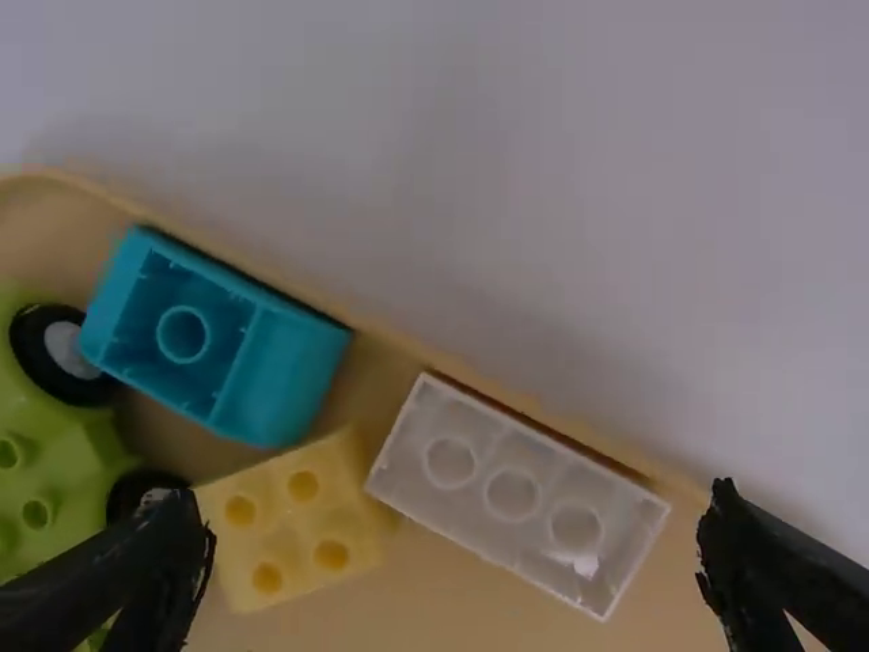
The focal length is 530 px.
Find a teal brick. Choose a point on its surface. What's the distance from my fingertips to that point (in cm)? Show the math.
Where the fingertips would meet: pixel (448, 523), depth: about 9.5 cm
Teal brick: pixel (211, 341), depth: about 11.9 cm
Forward = object depth - fingertip depth = 11.9 - 9.5 = 2.4 cm
Right of the fingertips: about -5.3 cm
Down from the fingertips: about -3.2 cm
Total distance = sqrt(forward^2 + right^2 + down^2) = sqrt(2.4^2 + (-5.3)^2 + (-3.2)^2) = 6.6 cm
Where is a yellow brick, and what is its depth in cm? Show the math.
Position in the image: (287, 519)
Opposite edges: (276, 458), (323, 586)
Size in the image = sqrt((323 - 276)^2 + (586 - 458)^2) = 136 px
True size: about 3.1 cm
Depth = focal length * true size / size in the image = 530 * 3.1 / 136 = 12.1 cm
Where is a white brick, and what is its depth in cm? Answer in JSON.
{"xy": [516, 493], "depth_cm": 12.3}
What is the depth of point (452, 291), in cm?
13.7
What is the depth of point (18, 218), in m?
0.144
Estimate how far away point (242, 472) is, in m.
0.121
